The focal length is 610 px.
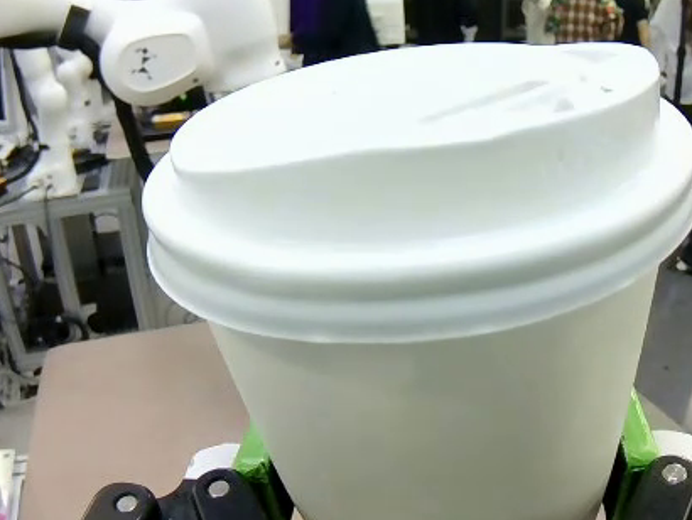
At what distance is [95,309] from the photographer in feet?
7.786

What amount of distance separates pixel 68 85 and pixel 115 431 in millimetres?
2203

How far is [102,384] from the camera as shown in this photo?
81.8 cm

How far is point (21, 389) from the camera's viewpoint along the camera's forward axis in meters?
2.259

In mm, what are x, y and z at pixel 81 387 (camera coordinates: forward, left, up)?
(813, 380, -183)

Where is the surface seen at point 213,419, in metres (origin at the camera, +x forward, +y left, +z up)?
(0.751, 0.170, -0.202)

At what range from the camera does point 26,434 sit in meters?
2.034

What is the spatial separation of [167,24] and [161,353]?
53.1 centimetres

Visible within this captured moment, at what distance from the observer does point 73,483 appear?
64.2 cm

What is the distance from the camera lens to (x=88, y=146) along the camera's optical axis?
8.687 ft

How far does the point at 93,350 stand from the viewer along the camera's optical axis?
0.898 metres

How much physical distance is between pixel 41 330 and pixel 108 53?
6.792 feet

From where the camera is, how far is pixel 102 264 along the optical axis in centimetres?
263.8

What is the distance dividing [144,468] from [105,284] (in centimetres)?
202.9

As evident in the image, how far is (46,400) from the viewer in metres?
0.780

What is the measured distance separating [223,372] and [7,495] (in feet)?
1.318

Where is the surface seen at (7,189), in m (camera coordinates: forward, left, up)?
(2.059, 1.277, 0.244)
